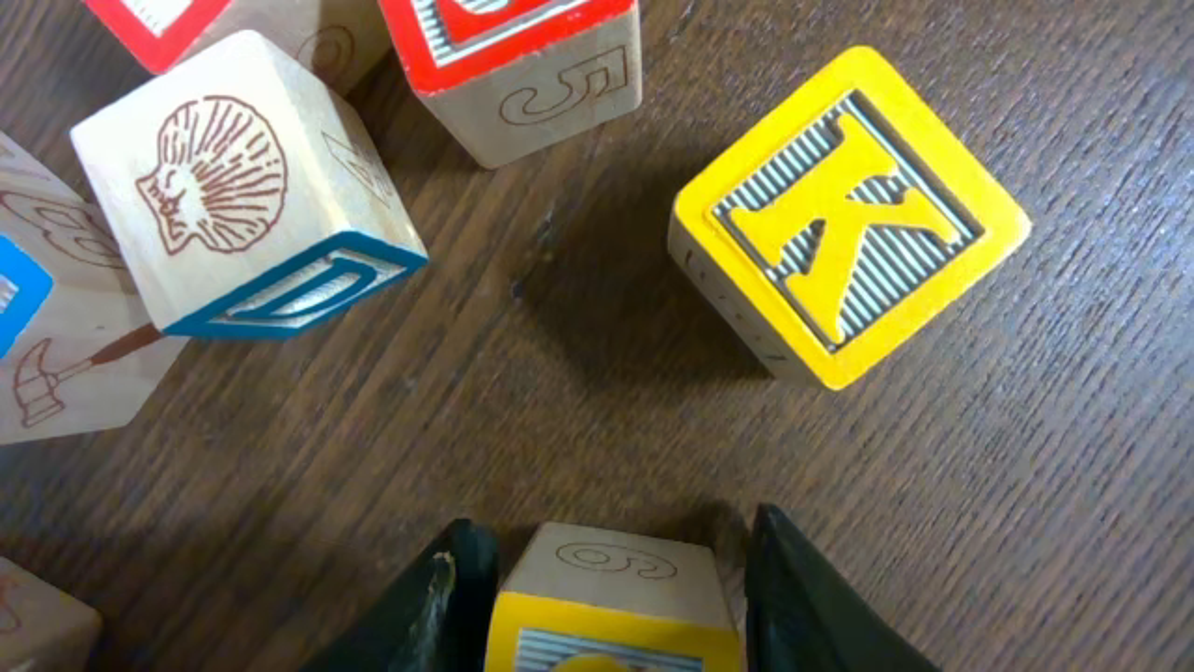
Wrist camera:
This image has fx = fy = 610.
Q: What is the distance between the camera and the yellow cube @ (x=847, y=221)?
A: 71 mm
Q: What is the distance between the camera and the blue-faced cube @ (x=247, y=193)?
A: 79 mm
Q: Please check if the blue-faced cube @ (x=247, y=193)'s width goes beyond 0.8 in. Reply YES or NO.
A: YES
